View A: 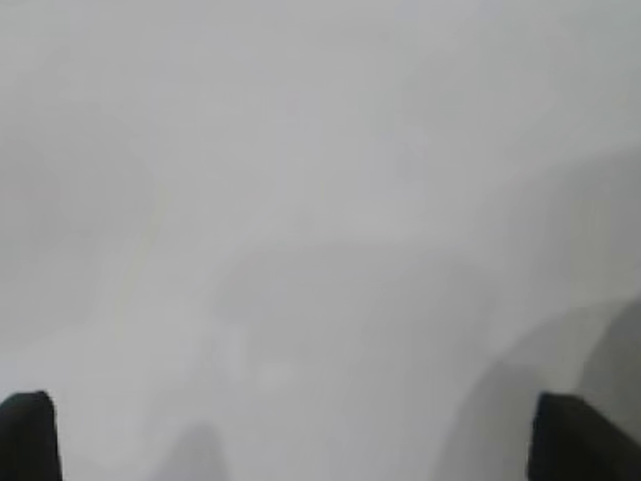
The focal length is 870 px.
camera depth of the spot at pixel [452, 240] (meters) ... 0.304
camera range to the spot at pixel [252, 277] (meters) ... 0.270
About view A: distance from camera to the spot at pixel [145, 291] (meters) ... 0.255
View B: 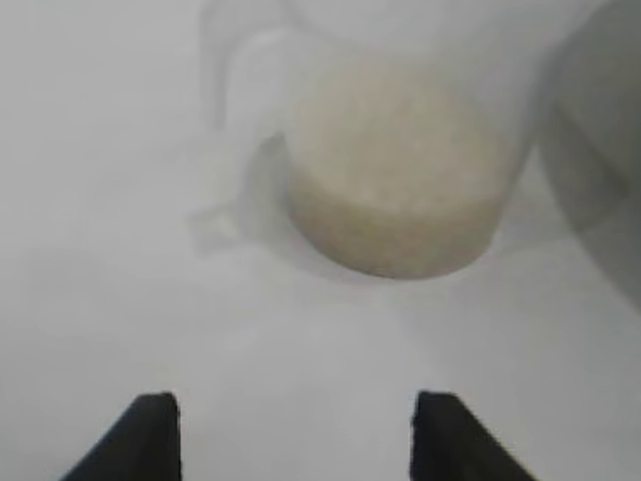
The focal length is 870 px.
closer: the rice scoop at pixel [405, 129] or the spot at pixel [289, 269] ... rice scoop at pixel [405, 129]
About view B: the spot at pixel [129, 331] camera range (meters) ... 0.213
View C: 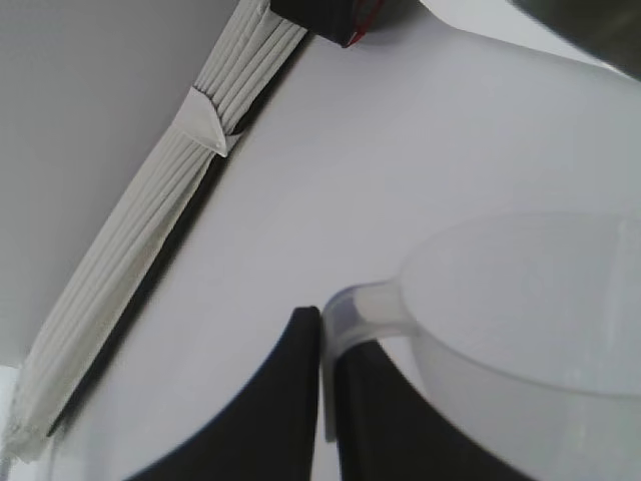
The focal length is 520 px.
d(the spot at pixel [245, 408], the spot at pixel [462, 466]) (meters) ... 0.033
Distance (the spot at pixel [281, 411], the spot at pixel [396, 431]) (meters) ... 0.017
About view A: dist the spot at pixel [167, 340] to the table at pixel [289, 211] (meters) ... 0.060
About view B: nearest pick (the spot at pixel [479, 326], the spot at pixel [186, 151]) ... spot at pixel [479, 326]
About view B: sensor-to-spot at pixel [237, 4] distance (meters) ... 0.313
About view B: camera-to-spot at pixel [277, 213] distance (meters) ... 0.241
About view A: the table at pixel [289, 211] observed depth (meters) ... 0.283
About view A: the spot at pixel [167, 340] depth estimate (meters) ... 0.253
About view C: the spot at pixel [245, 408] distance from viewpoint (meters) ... 0.080
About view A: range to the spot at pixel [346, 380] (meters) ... 0.271
